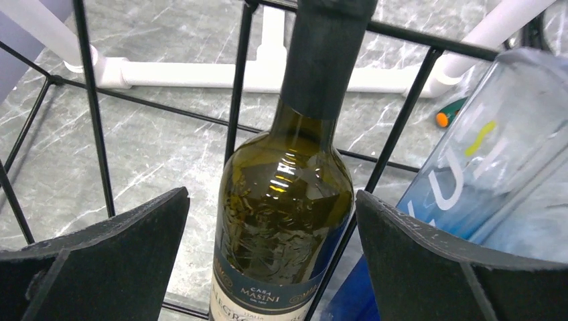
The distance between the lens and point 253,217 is 14 centimetres.
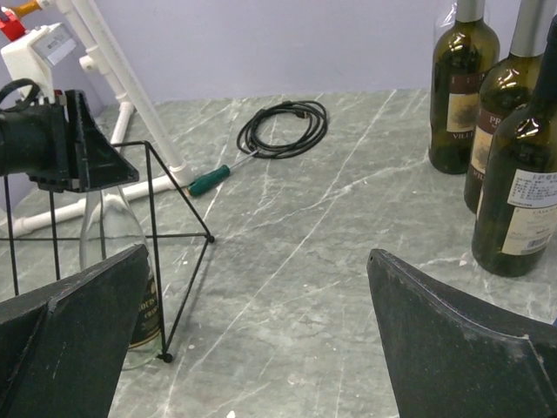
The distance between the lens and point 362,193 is 60 centimetres.
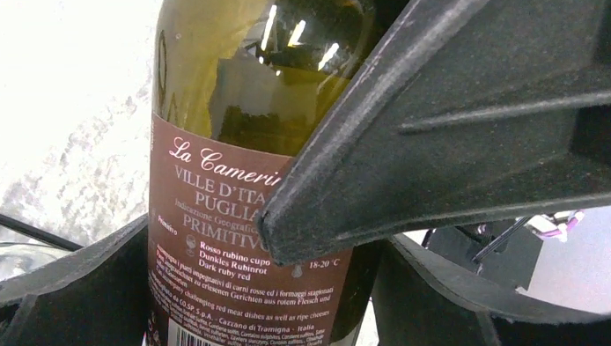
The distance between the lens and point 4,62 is 34 centimetres.
